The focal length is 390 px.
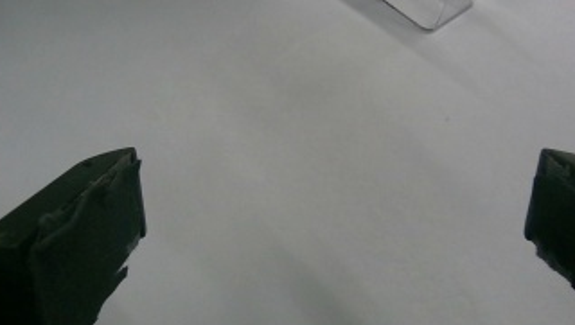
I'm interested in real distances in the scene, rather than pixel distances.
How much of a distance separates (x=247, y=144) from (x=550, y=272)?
0.154 m

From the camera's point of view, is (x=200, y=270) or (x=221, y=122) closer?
(x=200, y=270)

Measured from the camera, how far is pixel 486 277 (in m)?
0.174

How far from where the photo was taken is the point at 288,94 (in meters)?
0.217

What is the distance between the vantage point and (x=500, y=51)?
25.0 centimetres

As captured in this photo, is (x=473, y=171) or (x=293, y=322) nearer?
(x=293, y=322)

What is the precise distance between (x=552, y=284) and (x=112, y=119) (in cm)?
22.3

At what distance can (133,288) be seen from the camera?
0.525 feet

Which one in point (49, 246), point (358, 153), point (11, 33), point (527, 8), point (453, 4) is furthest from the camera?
point (527, 8)

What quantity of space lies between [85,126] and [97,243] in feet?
0.465

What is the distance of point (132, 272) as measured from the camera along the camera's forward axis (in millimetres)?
163

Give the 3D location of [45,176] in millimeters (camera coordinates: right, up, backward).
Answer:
(-110, -6, -180)

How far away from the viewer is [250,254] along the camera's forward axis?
0.171m

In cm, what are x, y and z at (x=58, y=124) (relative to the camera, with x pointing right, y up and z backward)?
(-11.3, 1.9, -19.4)

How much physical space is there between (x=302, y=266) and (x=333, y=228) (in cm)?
2.3

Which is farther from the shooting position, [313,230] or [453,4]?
[453,4]

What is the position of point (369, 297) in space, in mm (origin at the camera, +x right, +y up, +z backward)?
(34, -56, -166)

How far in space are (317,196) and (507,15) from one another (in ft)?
0.675

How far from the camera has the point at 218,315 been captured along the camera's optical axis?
157 mm

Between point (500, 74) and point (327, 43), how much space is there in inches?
4.34

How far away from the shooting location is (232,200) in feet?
0.599

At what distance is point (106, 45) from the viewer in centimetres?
22.3

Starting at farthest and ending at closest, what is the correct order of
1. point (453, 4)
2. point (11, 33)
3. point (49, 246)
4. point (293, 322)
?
point (453, 4) > point (11, 33) > point (293, 322) > point (49, 246)
